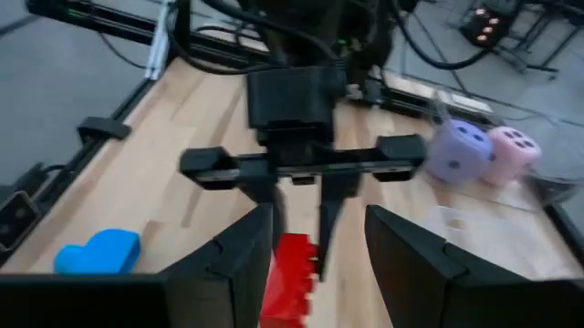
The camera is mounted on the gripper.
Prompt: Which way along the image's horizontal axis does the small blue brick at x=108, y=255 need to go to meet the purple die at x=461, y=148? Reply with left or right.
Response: Right

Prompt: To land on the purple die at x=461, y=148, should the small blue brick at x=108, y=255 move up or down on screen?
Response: Up

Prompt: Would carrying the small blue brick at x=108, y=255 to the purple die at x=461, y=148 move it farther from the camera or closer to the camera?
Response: Farther

